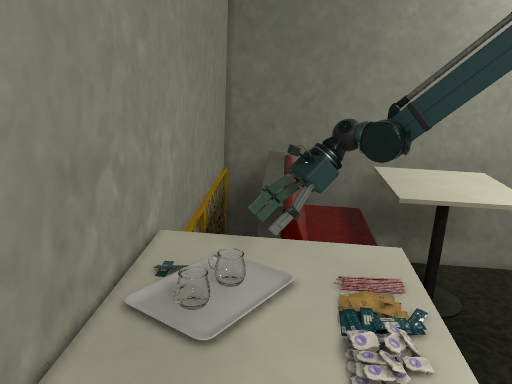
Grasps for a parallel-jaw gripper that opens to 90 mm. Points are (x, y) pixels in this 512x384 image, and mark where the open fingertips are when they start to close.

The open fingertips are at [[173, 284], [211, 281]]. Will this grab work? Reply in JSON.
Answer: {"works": true}

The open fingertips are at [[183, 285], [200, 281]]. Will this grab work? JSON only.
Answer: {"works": false, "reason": "too_narrow"}

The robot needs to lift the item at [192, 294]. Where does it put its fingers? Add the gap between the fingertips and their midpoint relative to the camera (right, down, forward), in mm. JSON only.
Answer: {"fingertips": [[173, 285], [212, 284]], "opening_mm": 90, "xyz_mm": [-146, 217, 1042]}

